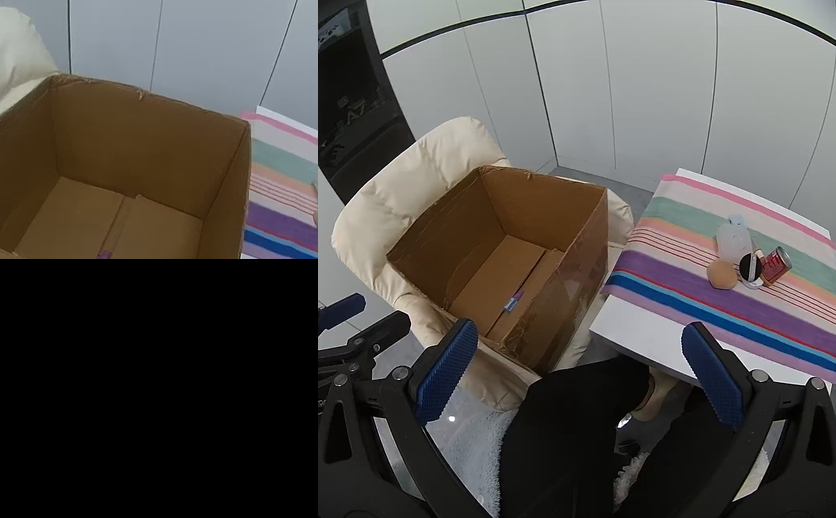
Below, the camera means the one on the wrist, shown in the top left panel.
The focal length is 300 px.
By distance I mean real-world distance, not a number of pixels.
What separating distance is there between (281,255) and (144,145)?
28.0cm

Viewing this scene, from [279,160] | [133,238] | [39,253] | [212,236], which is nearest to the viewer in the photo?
[212,236]

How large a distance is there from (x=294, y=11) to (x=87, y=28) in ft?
2.760

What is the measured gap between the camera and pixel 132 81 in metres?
1.356

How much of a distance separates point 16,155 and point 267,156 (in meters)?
0.486

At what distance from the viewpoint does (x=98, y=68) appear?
1.376 meters

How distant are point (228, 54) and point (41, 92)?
86.5cm

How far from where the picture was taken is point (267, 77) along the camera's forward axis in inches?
43.53

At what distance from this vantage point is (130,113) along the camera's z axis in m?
0.428

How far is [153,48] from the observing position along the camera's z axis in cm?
122.7

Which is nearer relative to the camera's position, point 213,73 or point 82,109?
point 82,109

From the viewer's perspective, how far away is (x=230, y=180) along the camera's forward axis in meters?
0.388

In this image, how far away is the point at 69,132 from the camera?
474 millimetres

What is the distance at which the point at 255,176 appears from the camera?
0.565m

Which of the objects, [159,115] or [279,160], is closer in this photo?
[159,115]

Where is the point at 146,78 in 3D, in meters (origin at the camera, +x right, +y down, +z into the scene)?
(-0.051, -0.227, 1.315)

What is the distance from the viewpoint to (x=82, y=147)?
487 millimetres

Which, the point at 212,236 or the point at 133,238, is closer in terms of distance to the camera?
the point at 212,236

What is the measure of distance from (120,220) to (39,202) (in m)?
0.143

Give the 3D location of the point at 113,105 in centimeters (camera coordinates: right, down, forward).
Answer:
(-6.3, -3.5, 42.8)

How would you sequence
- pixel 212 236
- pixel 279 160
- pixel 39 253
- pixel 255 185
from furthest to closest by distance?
1. pixel 279 160
2. pixel 255 185
3. pixel 39 253
4. pixel 212 236

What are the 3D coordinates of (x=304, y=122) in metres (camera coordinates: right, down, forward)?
(0.582, -0.057, 1.136)

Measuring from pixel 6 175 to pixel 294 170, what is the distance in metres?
0.545
